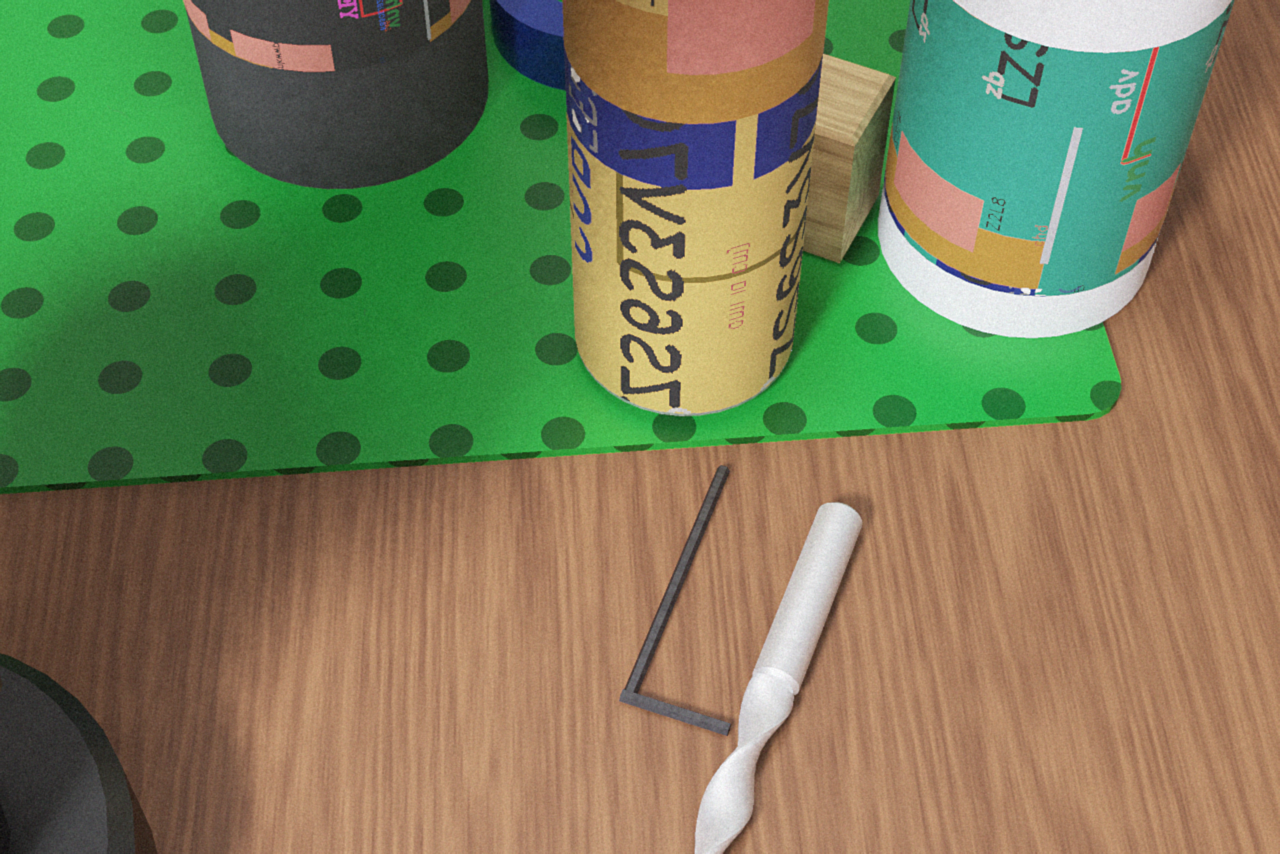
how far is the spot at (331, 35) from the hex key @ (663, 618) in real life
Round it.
0.16 meters
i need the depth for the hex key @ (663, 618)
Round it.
0.40 meters
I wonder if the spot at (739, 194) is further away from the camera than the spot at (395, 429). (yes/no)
no
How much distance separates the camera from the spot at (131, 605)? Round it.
0.41 meters
